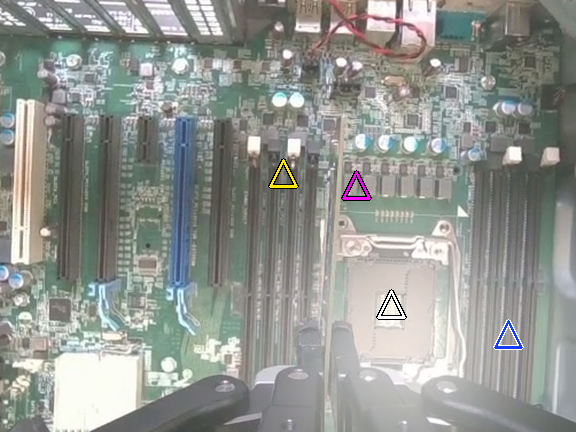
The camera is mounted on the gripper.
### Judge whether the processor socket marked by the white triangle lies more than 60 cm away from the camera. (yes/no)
No.

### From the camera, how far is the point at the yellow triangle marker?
Looks like 24.5 cm.

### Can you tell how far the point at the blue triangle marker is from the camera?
24.7 cm or so.

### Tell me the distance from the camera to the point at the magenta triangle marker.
I'd say 24.2 cm.

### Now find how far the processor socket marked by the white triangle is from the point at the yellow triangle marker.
It's about 9.3 cm.

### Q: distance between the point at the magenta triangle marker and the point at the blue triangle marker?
I get 11.8 cm.

